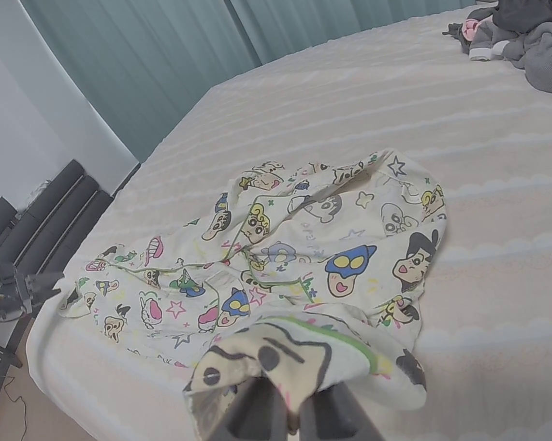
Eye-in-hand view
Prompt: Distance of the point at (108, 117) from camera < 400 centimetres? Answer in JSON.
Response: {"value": true}

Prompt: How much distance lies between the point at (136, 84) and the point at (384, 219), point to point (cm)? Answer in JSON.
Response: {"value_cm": 218}

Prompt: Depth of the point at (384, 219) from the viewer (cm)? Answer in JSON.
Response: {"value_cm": 24}

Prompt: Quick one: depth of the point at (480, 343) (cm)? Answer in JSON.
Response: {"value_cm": 14}

